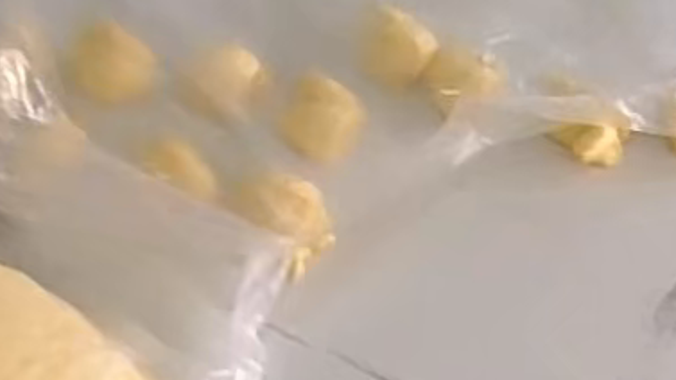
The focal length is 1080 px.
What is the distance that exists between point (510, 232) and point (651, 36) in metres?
0.146

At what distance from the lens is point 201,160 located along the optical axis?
0.519 metres

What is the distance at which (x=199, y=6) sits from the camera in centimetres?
58.4

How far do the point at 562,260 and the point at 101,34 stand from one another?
25.7 centimetres

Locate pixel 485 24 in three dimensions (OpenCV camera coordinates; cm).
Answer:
(8.0, -9.1, 58.5)

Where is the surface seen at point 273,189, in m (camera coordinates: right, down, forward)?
(-0.029, -0.001, 0.498)

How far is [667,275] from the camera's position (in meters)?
0.507

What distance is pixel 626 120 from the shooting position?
0.506m

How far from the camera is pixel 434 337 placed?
0.491 meters

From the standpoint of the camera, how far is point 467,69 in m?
0.565

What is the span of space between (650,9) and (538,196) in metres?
0.141

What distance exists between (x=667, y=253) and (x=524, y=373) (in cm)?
9.7

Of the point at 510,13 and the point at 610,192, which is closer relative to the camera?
the point at 610,192

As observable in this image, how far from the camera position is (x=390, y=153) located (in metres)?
0.543

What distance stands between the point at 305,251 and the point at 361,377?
6.6 cm

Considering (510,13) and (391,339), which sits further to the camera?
(510,13)

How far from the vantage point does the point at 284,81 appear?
0.546 m

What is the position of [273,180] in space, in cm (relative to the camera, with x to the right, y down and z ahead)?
(-2.9, -0.5, 50.1)

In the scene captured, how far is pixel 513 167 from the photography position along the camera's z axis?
1.791 ft

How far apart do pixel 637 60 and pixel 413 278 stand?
0.175 metres
